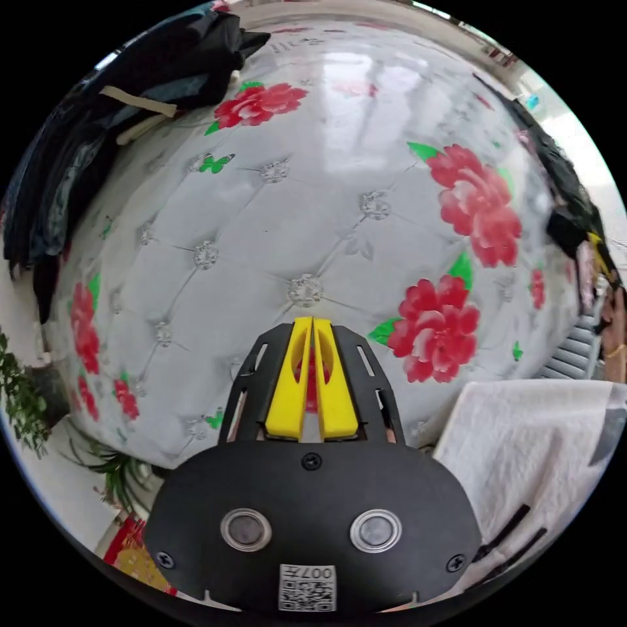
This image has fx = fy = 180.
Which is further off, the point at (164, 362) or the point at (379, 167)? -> point at (164, 362)
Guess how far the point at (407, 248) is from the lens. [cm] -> 22.1
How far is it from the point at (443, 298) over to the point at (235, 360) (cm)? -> 31.3
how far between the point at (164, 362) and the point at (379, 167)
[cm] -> 46.3
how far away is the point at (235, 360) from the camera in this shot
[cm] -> 24.4
